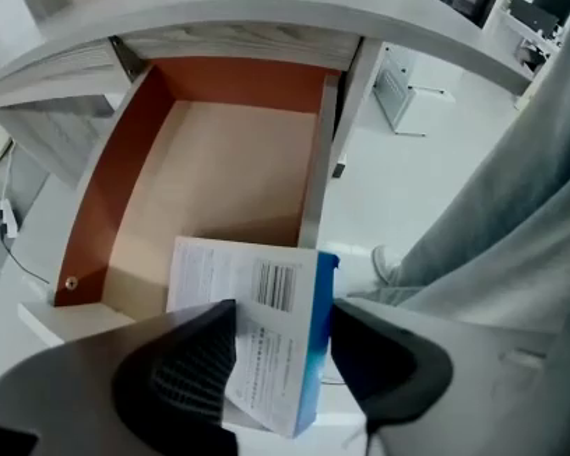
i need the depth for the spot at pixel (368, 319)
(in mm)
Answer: Approx. 72 millimeters
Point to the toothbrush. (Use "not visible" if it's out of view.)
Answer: not visible
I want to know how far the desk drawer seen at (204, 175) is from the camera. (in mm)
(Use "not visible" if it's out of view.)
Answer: Approx. 158 millimeters
